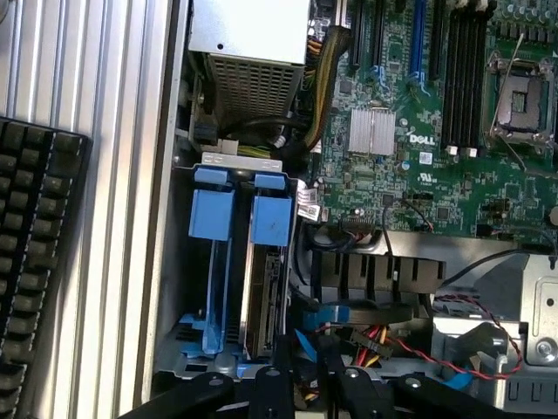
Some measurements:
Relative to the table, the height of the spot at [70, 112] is 0 inches.
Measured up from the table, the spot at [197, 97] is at 6 inches.
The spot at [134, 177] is 0 inches above the table.
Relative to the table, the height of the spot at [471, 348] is 6 inches.
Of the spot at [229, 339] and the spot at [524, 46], the spot at [524, 46] is lower.
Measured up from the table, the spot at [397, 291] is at 4 inches.
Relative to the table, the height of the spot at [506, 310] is 4 inches.
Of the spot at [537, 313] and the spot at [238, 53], the spot at [238, 53] is higher.
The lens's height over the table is 14 inches.
